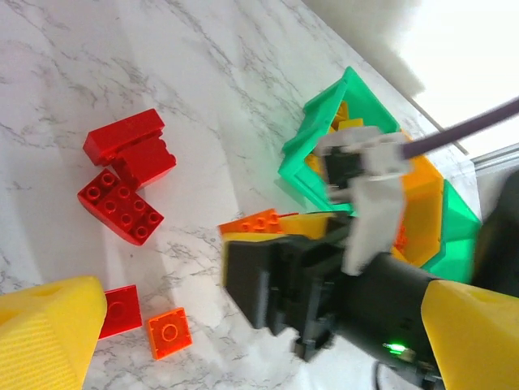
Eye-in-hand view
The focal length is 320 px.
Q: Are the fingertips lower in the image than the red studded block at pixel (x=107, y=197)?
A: yes
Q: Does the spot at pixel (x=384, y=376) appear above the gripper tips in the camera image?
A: no
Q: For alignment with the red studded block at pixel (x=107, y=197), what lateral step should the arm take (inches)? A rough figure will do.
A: left: 5 inches
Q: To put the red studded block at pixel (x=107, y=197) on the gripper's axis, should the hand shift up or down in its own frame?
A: down
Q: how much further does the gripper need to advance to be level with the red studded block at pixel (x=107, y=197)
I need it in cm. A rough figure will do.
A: 15 centimeters
